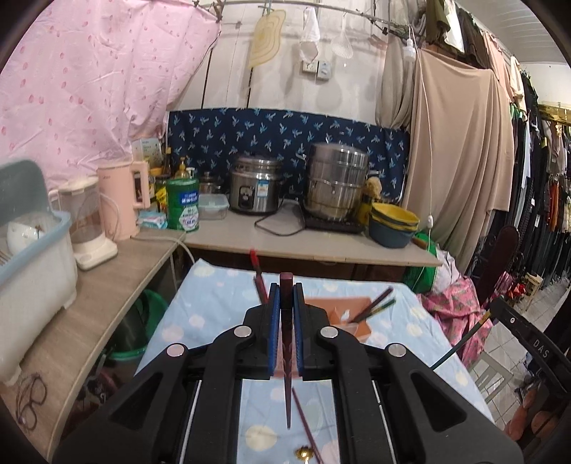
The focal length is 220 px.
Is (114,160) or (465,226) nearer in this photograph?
(114,160)

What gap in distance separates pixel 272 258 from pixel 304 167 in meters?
0.645

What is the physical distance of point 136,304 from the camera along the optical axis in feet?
1.904

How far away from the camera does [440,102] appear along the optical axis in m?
0.878

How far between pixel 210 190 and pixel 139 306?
0.674 m

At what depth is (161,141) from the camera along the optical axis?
3.552 ft

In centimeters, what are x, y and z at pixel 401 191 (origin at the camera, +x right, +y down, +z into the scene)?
(66.9, -23.3, 113.3)

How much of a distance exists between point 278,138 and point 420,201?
2.949ft

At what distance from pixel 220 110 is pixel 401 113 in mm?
1053

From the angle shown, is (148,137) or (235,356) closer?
(235,356)

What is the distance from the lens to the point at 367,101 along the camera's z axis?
3.772 feet

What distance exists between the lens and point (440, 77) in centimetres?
81.9

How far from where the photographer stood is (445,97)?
2.823 feet

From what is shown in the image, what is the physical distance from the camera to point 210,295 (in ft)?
1.615

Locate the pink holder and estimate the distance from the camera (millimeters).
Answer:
[335,314], 347 millimeters

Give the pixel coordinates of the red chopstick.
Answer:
(286, 357)

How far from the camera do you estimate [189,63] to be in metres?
0.879

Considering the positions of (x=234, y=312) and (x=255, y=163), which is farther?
(x=255, y=163)

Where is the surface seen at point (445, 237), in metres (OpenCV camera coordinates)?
(1.084, 0.042, 1.202)
